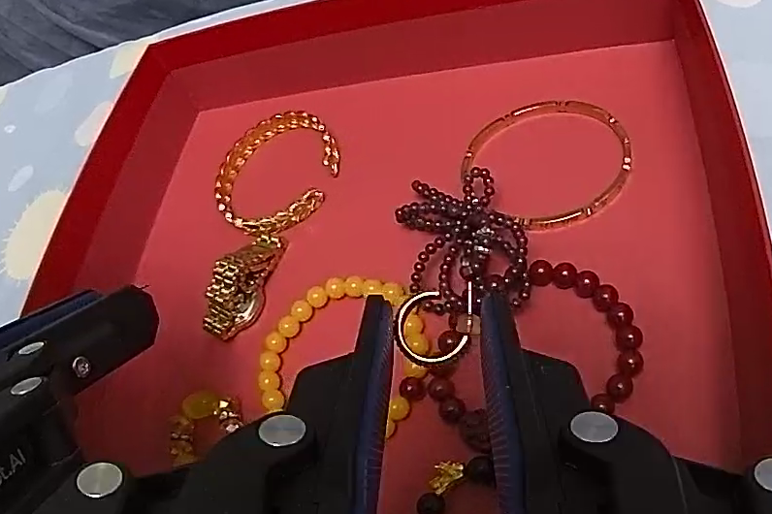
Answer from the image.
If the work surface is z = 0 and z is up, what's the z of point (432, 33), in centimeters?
2.3 centimeters

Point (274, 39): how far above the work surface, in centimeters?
3.6 centimeters

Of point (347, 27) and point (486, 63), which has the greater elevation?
point (347, 27)

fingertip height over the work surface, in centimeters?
5.3 centimeters

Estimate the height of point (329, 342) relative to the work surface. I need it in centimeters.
0.0 centimeters

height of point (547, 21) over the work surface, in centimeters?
2.1 centimeters

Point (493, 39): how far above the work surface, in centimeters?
1.6 centimeters

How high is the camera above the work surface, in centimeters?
17.1 centimeters

